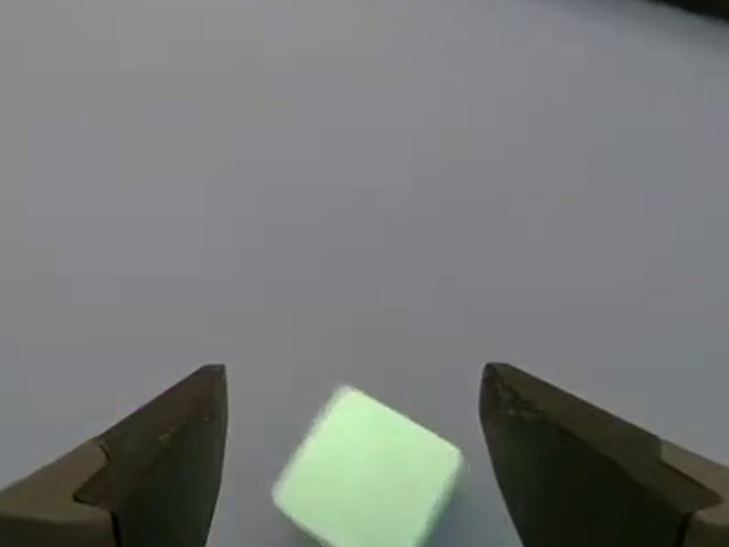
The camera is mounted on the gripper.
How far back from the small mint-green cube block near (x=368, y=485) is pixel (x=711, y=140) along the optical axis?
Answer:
7.5 centimetres
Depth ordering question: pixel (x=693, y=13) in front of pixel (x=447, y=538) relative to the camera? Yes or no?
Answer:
no
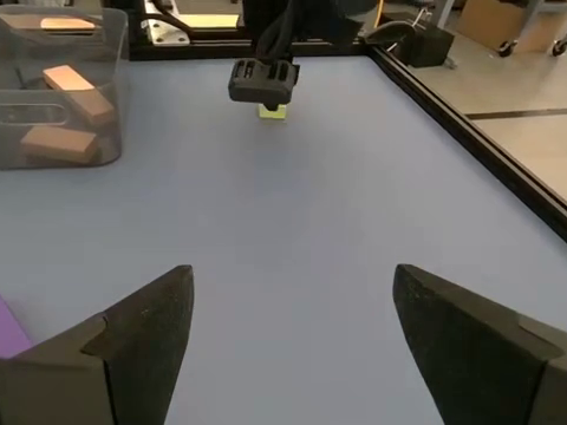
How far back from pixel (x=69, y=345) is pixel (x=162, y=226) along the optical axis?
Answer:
24.1 centimetres
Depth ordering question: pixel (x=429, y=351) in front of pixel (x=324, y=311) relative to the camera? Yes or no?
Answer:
yes
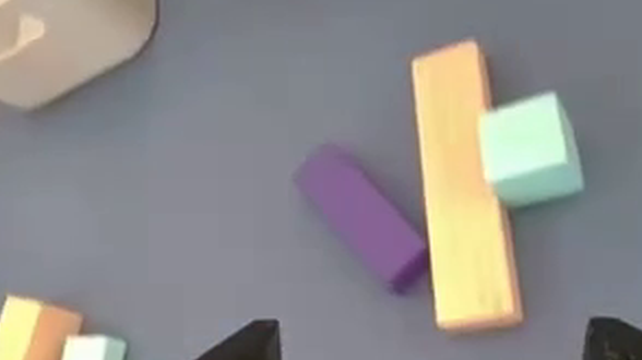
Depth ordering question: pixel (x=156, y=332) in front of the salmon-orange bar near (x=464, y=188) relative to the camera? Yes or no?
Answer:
no
